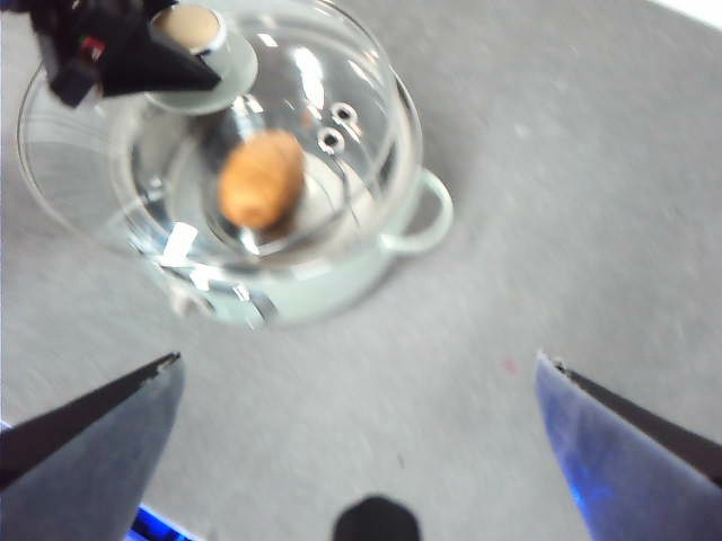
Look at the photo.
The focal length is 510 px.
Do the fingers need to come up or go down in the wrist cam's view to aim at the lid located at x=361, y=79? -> up
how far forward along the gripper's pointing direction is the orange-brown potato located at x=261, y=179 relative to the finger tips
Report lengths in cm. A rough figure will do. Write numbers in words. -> twenty-nine centimetres
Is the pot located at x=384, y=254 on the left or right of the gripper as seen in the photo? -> right
